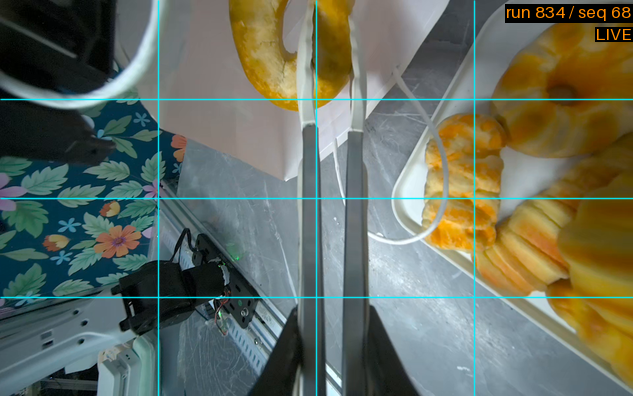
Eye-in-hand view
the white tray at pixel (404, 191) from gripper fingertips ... 182 millimetres
